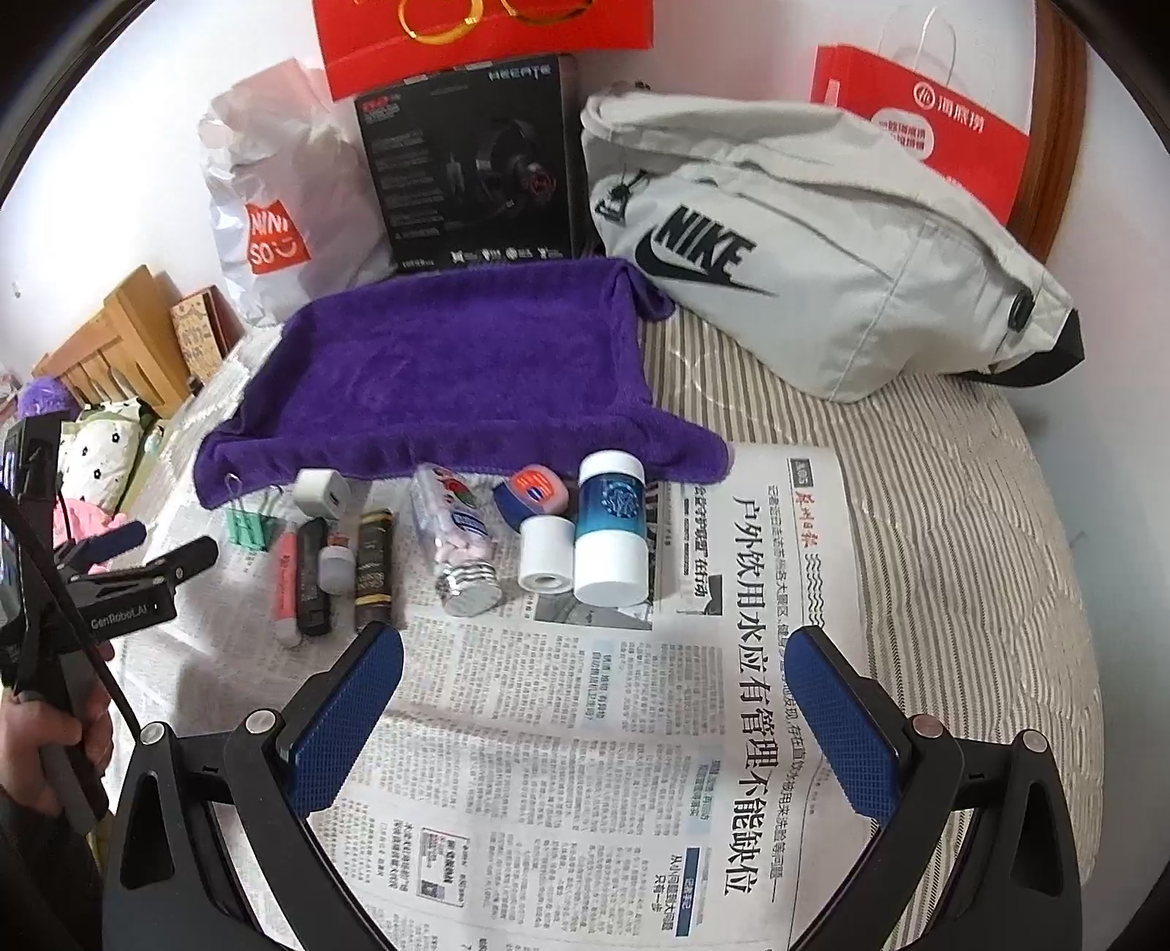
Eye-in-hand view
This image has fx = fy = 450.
farther from camera (the grey Nike bag vs the towel at x=497, y=368) ... towel
the white roll at x=546, y=536_width (cm) ... 3
true distance the towel at x=497, y=368 to the newspaper at x=570, y=774 (cm) ... 28
